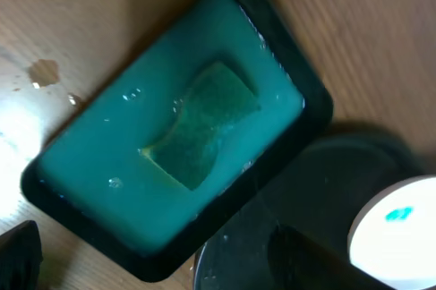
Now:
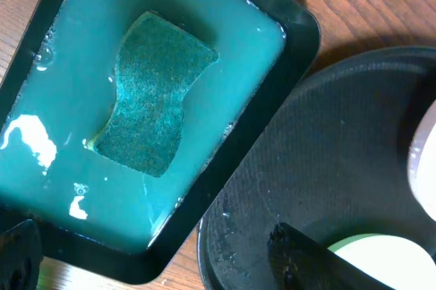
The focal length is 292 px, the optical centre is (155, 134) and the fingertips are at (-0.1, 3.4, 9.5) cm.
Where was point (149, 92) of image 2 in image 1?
[206, 122]
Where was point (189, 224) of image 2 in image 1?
[203, 236]
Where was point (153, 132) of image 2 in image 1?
[200, 153]
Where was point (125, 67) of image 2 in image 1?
[194, 99]
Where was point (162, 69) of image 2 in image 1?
[221, 107]
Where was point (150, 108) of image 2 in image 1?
[204, 134]
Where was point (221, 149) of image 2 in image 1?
[238, 181]
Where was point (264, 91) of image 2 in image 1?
[281, 143]
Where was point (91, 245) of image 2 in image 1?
[111, 238]
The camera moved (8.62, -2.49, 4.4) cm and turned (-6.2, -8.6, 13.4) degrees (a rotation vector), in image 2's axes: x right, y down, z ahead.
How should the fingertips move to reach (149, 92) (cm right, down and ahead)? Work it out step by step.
Same point in image 1: (206, 122)
Lens distortion: small
With the camera's turn undone = (206, 122) rotated by (6.2, 8.6, -13.4) degrees = (245, 72)
Disparity in x = 245 - 149 = 96 px
Pixels from centre = 245 - 155 = 90 px
Depth = (focal length · move right - pixels from centre · move ahead) / disparity = (292 · 8.62 - 90 · 4.4) / 96 = (2517.04 - 396) / 96 = 2121.04 / 96 = 22.1 cm
Right of the camera = (x - centre x) · depth / focal length = (149 - 155) · 22.1 / 292 = -0.5 cm
Down from the camera = (y - centre y) · depth / focal length = (92 - 134) · 22.1 / 292 = -3.2 cm
Offset = (right, down, depth) - fingertips = (-0.5, -3.2, 22.1) - (-0.1, 3.4, 9.5) = (-0.4, -6.6, 12.6) cm
Between the fingers? no
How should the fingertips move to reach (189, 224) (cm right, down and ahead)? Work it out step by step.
Same point in image 1: (203, 236)
Lens distortion: small
With the camera's turn undone = (203, 236) rotated by (6.2, 8.6, -13.4) degrees = (266, 186)
Disparity in x = 266 - 189 = 77 px
Pixels from centre = 266 - 155 = 111 px
Depth = (focal length · move right - pixels from centre · move ahead) / disparity = (292 · 8.62 - 111 · 4.4) / 77 = (2517.04 - 488.4) / 77 = 2028.64 / 77 = 26.3 cm
Right of the camera = (x - centre x) · depth / focal length = (189 - 155) · 26.3 / 292 = 3.1 cm
Down from the camera = (y - centre y) · depth / focal length = (224 - 134) · 26.3 / 292 = 8.1 cm
Offset = (right, down, depth) - fingertips = (3.1, 8.1, 26.3) - (-0.1, 3.4, 9.5) = (3.2, 4.7, 16.8) cm
Between the fingers? no
